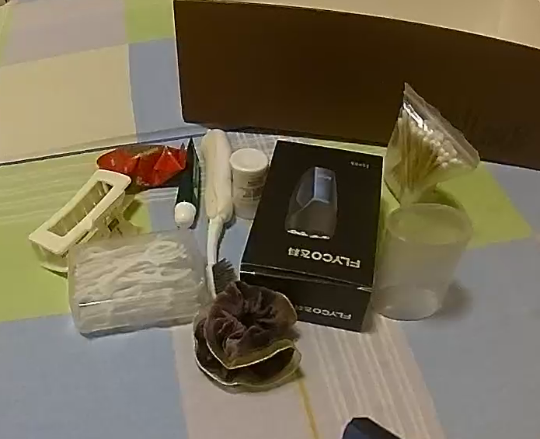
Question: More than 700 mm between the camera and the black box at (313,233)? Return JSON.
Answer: {"value": false}

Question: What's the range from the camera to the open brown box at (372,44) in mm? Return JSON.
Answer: {"value_mm": 431}

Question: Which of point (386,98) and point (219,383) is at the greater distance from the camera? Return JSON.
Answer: {"value": "point (386,98)"}

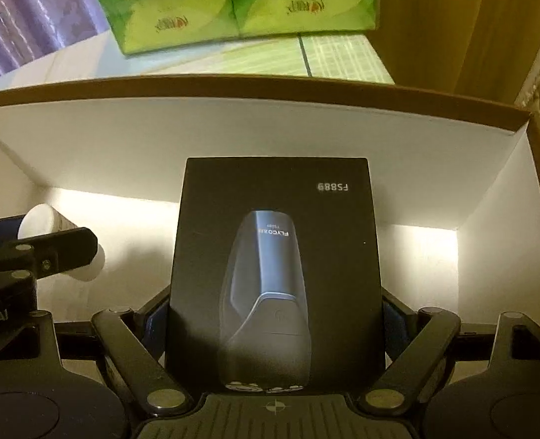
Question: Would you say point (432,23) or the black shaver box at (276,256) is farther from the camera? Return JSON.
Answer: {"value": "point (432,23)"}

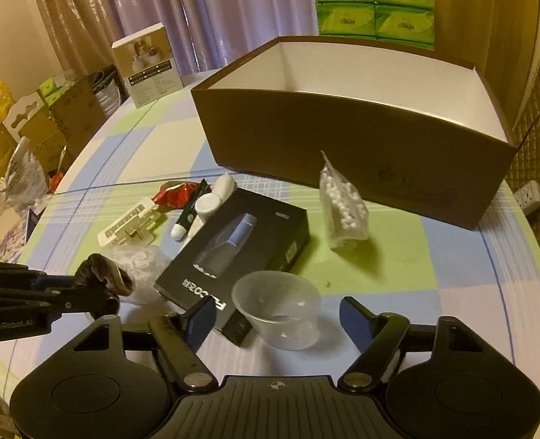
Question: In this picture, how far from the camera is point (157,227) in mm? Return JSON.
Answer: {"value_mm": 312}

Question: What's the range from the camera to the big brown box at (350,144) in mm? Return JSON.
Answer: {"value_mm": 241}

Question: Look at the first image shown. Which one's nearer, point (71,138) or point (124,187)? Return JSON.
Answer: {"value": "point (124,187)"}

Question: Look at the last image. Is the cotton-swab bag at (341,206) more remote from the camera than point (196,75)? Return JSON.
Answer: {"value": false}

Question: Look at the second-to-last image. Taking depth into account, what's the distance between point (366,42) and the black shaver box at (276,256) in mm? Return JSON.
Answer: {"value_mm": 276}

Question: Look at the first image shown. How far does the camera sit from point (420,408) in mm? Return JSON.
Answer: {"value_mm": 323}

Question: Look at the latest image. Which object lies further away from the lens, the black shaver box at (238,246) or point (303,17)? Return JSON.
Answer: {"value": "point (303,17)"}

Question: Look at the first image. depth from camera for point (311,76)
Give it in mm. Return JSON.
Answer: {"value_mm": 456}

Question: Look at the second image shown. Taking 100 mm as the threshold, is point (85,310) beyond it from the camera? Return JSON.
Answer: {"value": true}

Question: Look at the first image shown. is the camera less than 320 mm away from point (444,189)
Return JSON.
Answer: {"value": false}

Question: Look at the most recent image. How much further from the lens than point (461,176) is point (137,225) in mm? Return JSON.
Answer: {"value_mm": 90}

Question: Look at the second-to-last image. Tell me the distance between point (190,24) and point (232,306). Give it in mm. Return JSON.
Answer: {"value_mm": 298}

